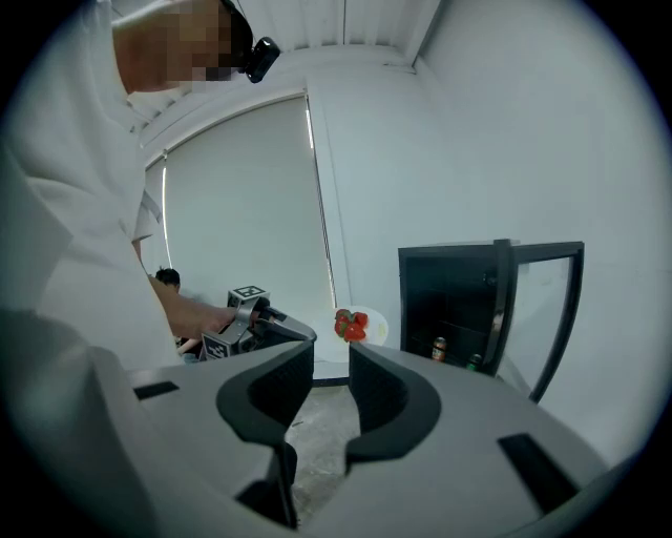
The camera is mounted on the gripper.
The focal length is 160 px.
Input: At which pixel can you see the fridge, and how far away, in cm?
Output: <452, 305>, 64.9 centimetres
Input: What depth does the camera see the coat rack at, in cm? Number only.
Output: No coat rack in this image
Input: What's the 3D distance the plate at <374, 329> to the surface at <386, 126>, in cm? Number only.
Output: 132.8
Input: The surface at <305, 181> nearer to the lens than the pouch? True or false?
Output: No pouch in view
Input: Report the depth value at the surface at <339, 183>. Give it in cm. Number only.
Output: 97.3
